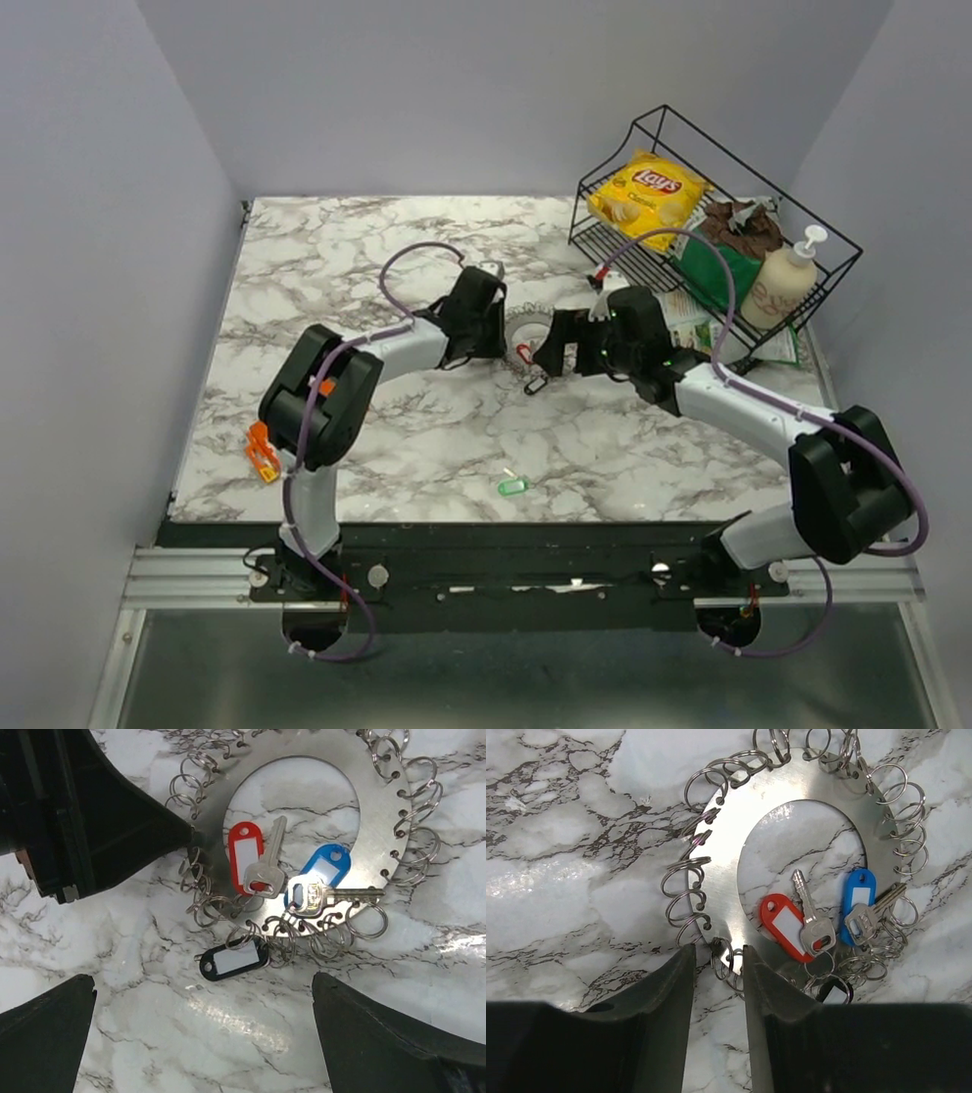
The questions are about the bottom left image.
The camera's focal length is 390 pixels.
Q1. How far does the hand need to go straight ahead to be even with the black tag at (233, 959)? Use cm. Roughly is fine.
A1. Approximately 7 cm

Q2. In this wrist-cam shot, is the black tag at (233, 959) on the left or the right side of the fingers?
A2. Right

